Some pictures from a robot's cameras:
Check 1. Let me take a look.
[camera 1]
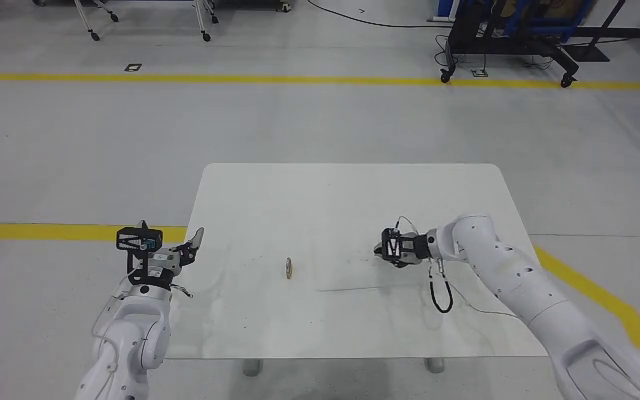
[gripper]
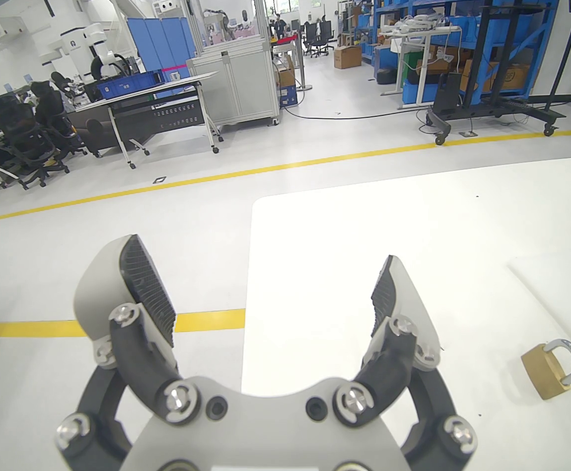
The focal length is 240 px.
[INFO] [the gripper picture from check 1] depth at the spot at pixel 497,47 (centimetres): 231
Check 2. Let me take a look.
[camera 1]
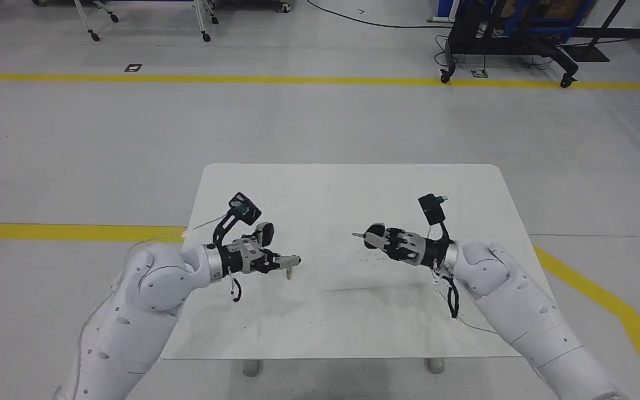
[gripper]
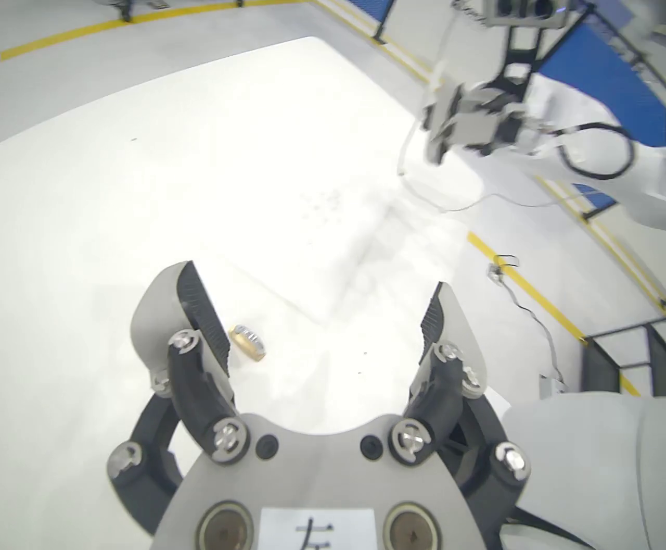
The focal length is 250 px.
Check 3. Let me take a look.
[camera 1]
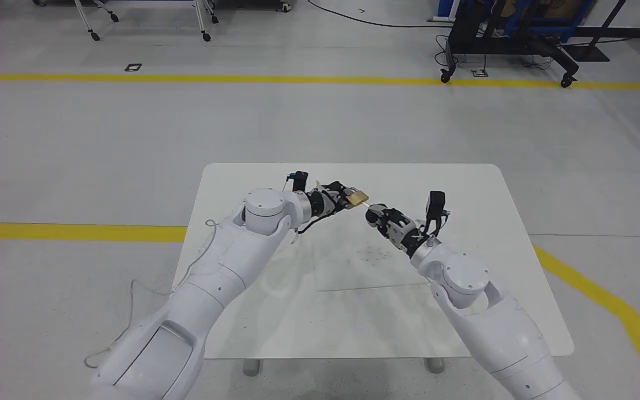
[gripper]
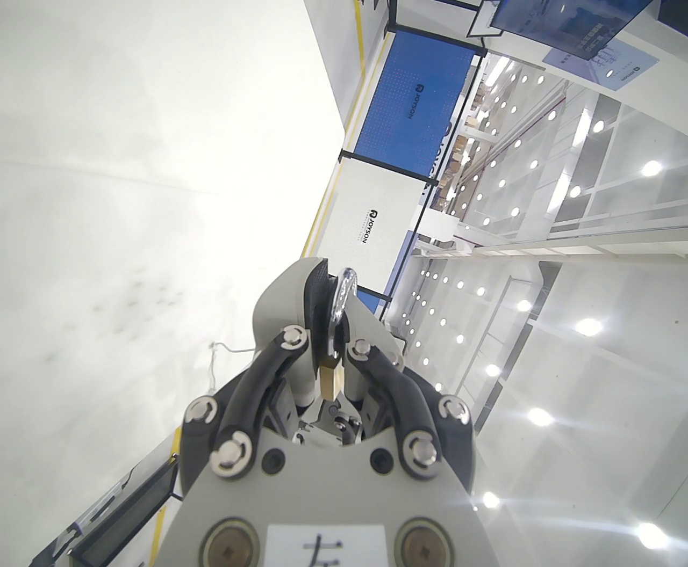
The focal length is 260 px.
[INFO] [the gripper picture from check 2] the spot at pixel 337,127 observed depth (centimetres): 49
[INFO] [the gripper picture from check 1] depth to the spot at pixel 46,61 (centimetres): 303
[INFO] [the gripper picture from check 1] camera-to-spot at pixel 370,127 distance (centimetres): 265
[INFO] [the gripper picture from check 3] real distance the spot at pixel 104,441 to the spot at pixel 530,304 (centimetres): 973
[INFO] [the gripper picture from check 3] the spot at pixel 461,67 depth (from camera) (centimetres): 261
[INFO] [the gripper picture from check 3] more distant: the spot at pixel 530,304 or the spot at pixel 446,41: spot at pixel 530,304
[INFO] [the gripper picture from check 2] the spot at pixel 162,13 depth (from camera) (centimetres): 157
